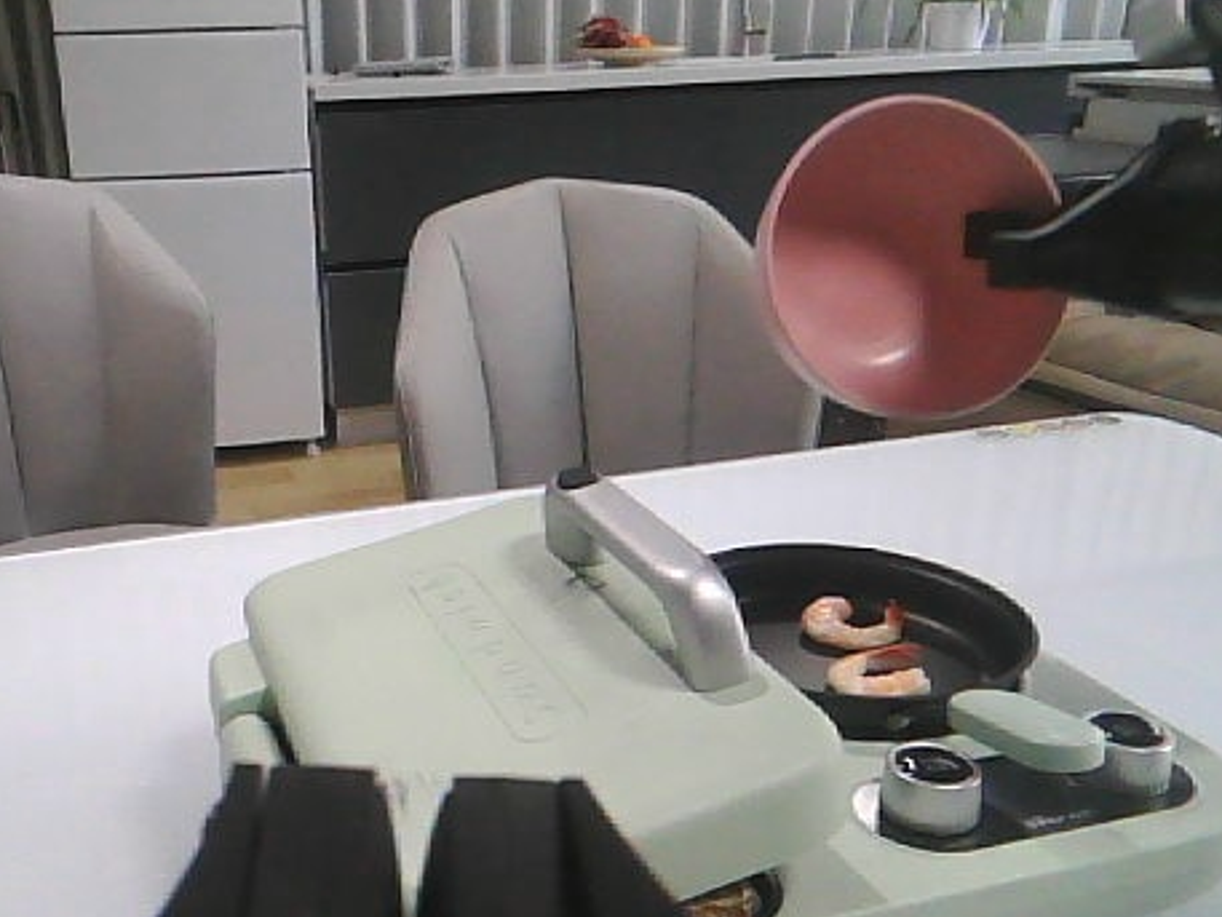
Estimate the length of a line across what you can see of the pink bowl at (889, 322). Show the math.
Real size ≈ 13.0 cm
Opposite edges: (910, 97), (910, 415)
Size in pixels = 415 - 97 = 318 px
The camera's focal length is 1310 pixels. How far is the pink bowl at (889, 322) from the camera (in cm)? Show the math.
Depth = focal length · real size / size in pixels = 1310 · 13.0 / 318 = 53.6 cm
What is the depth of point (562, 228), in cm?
148.3
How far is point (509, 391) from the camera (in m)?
1.452
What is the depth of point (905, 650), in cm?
59.9
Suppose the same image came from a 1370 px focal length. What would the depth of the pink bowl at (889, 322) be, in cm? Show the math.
Depth = focal length · real size / size in pixels = 1370 · 13.0 / 318 = 56.0 cm
